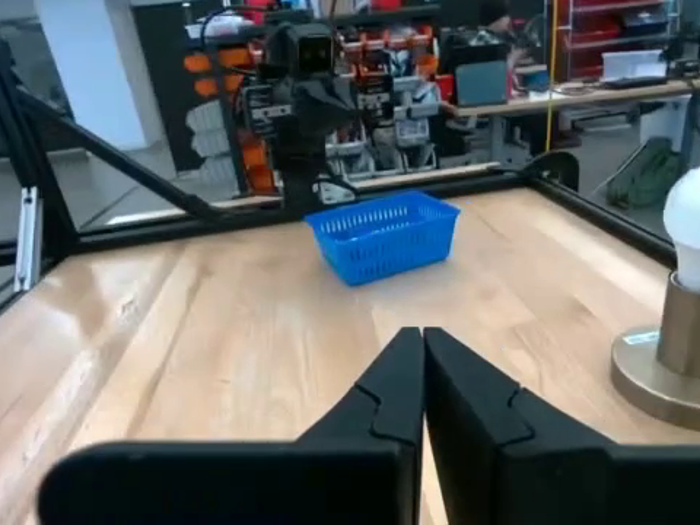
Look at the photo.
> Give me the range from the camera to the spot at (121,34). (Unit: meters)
4.662 meters
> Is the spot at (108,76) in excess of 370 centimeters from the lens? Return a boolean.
true
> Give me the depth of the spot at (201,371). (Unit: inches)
16.1 inches
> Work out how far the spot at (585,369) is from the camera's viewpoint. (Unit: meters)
0.336 meters
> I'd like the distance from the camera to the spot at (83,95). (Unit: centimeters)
487.9 centimeters
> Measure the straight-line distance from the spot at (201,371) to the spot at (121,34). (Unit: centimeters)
524.7 centimeters
